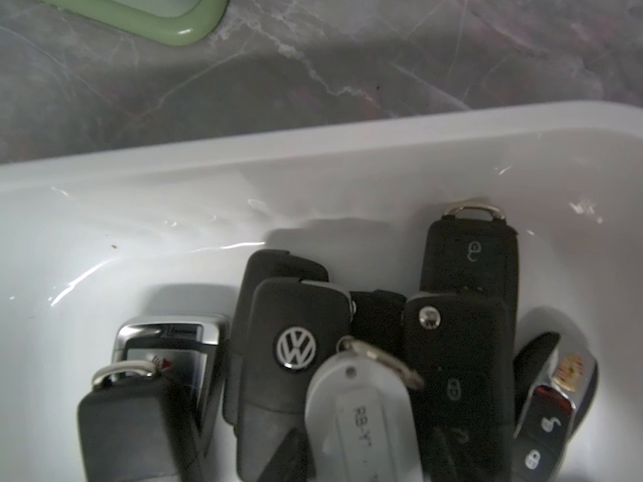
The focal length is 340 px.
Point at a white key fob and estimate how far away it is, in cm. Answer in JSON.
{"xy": [363, 441], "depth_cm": 8.2}
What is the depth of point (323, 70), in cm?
13.9
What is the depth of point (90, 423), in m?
0.11
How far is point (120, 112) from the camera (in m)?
0.14
